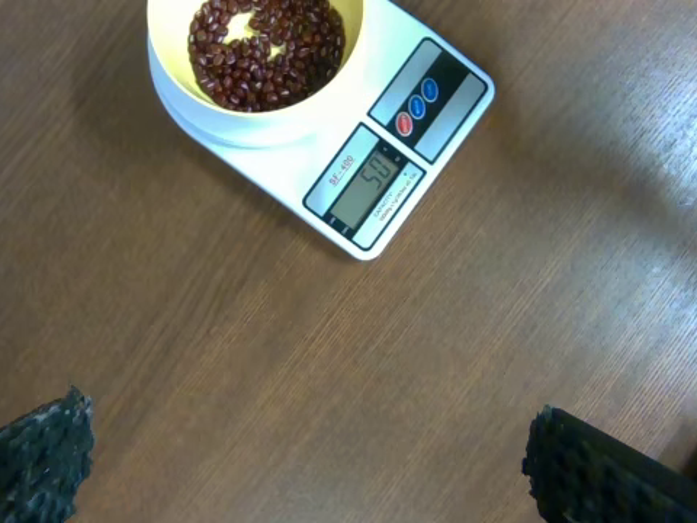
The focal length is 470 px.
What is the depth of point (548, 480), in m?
0.09
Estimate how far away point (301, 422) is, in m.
0.32
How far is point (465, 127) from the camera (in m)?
0.32
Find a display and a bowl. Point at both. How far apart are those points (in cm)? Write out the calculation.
Display: pixel (369, 183), depth ≈ 31.2 cm
Bowl: pixel (169, 28), depth ≈ 26.9 cm
Difference across the image ≈ 14.5 cm
Depth difference = 31.2 − 26.9 = 4.3 cm
Distance = √(difference across the image² + depth difference²) = √(14.5² + 4.3²) = 15.1 cm
